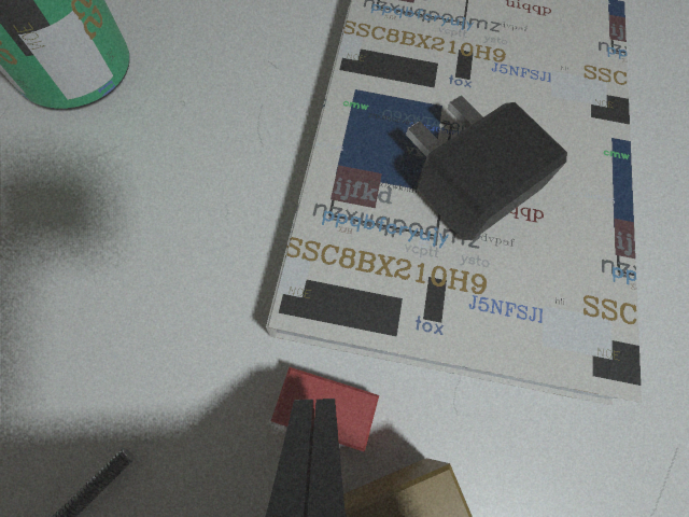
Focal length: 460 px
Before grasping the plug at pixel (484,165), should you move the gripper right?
yes
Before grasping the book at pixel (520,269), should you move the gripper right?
yes
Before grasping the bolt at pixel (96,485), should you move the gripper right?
no
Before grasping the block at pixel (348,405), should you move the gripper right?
yes
